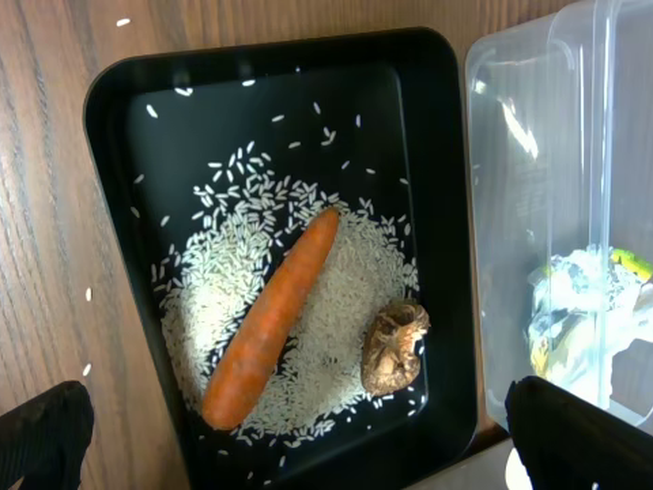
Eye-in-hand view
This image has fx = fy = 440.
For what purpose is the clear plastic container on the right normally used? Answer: Storing items
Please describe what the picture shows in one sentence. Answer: A black tray on a wooden surface holds scattered white rice grains, a carrot and a brown, wrinkled object, beside a clear plastic container with a crumpled wrapper inside, while dark gripper fingers appear at the lower edges.
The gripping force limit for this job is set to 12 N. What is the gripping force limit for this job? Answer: The gripping force limit is 12 N.
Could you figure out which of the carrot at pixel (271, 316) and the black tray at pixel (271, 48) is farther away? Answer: carrot
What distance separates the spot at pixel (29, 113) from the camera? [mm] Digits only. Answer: 187
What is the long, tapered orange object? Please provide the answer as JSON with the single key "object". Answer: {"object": "carrot"}
